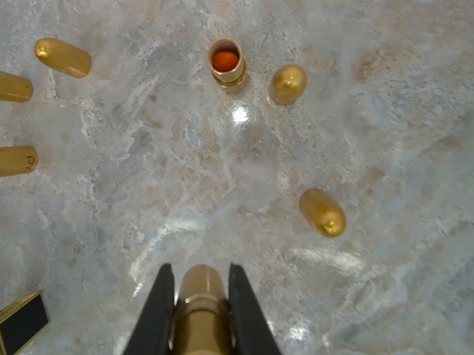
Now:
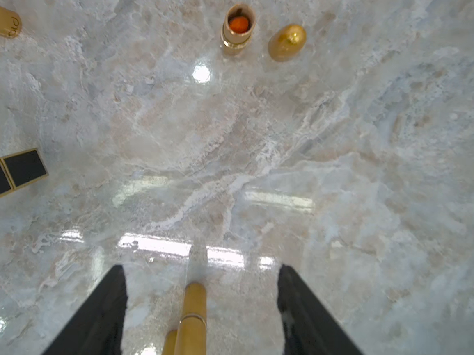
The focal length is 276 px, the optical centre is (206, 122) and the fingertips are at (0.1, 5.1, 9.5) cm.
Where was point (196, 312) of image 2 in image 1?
out of view
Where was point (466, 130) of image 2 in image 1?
out of view
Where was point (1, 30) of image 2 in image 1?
[15, 172]
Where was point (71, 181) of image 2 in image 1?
[73, 333]
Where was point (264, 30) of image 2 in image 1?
[294, 183]
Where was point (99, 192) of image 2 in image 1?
[101, 351]
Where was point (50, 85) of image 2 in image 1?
[60, 225]
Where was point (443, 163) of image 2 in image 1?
out of view
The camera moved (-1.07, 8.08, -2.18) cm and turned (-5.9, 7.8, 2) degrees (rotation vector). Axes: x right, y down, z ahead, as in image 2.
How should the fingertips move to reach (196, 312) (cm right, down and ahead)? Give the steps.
In image 1: out of view, so can't triangulate
Depth: about 18.9 cm
Right of the camera: about -0.6 cm
Down from the camera: about 12.2 cm
Offset = (right, down, depth) - fingertips = (-0.6, 12.2, 18.9) - (0.1, 5.1, 9.5) = (-0.7, 7.1, 9.4) cm
Between the fingers? no
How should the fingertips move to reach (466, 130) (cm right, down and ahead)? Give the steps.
In image 1: out of view, so can't triangulate
Depth: about 20.7 cm
Right of the camera: about 19.7 cm
Down from the camera: about 0.5 cm
Offset = (right, down, depth) - fingertips = (19.7, 0.5, 20.7) - (0.1, 5.1, 9.5) = (19.6, -4.6, 11.2) cm
Between the fingers? no
